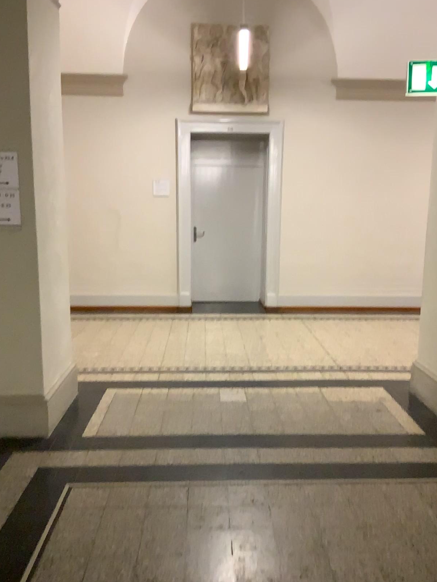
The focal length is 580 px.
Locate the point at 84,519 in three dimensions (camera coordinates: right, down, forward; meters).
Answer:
(-0.63, 1.06, 2.70)

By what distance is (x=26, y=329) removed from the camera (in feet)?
11.9

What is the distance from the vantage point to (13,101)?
134 inches

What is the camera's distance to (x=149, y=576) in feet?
7.53

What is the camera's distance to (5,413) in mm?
3650

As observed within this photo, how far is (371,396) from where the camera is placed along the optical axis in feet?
14.1

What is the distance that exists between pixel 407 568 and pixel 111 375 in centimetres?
299

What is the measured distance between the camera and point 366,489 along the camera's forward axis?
2.97 m

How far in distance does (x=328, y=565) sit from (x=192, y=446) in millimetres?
1272

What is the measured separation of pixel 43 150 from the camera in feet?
11.5

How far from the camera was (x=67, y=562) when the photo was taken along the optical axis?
93.8 inches

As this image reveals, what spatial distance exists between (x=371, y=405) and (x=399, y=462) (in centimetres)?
88

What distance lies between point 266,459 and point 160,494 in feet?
2.20

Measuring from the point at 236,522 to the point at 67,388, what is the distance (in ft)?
6.83

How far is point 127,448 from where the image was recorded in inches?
135

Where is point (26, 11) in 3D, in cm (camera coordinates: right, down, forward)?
(-109, -159, 333)

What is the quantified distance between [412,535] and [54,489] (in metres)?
1.76

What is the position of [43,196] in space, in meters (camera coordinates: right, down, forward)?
(-1.06, -0.58, 3.54)
